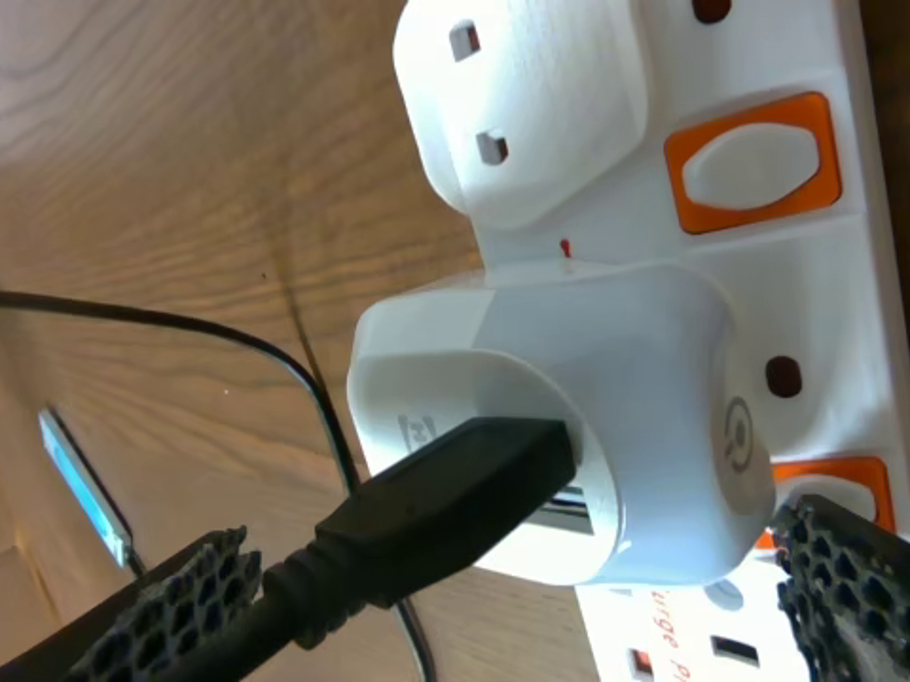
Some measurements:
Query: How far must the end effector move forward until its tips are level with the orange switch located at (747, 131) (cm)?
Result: 2 centimeters along the approach axis.
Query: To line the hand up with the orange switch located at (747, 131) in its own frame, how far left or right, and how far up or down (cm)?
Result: The alignment correction needed for the orange switch located at (747, 131) in the tool frame is 4 centimeters right and 6 centimeters up.
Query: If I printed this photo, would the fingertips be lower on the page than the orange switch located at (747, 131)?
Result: Yes.
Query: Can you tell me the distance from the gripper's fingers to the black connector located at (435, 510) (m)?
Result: roughly 0.04 meters
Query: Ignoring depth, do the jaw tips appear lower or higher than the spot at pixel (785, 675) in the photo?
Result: The jaw tips are higher in the photo.
